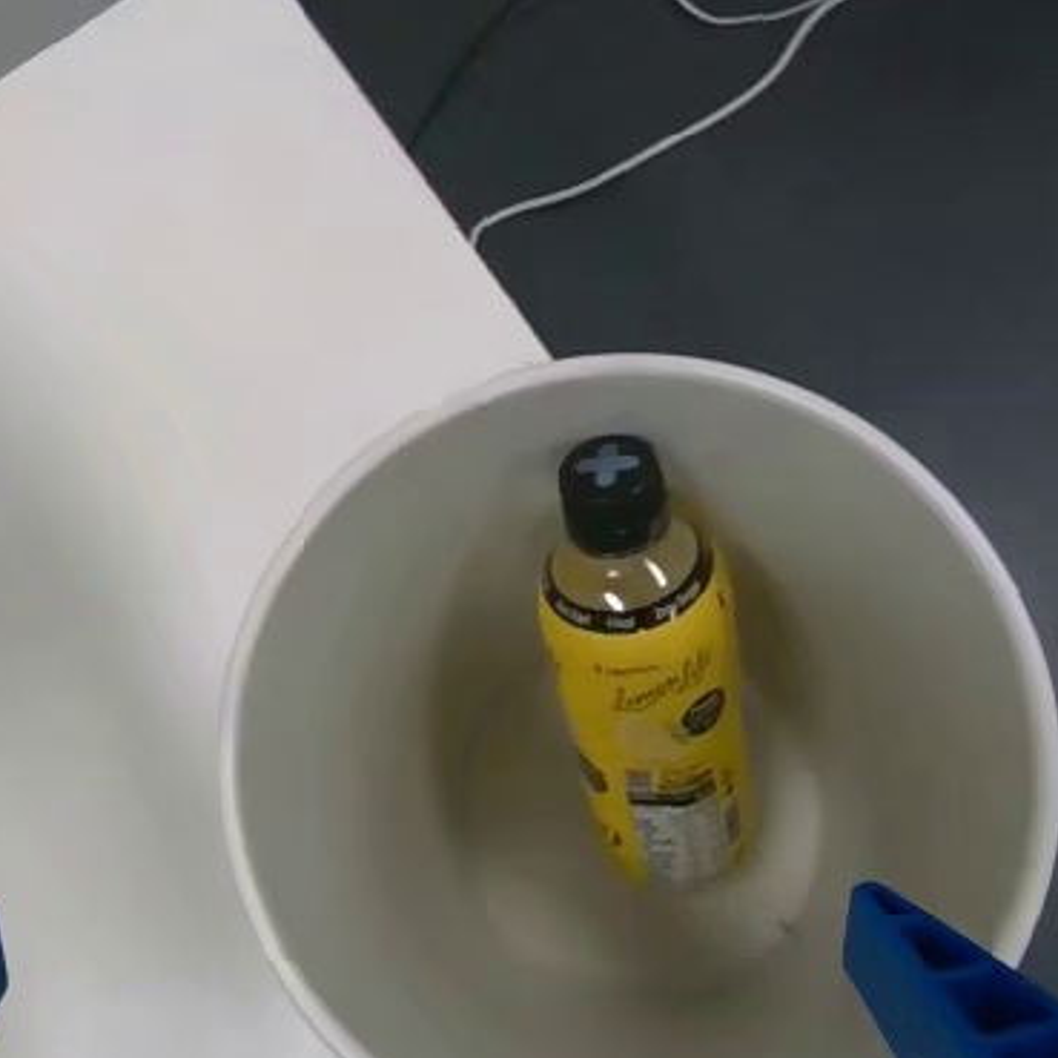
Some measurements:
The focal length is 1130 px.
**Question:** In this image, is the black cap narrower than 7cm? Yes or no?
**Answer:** Yes

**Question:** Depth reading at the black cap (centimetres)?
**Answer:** ~32.6cm

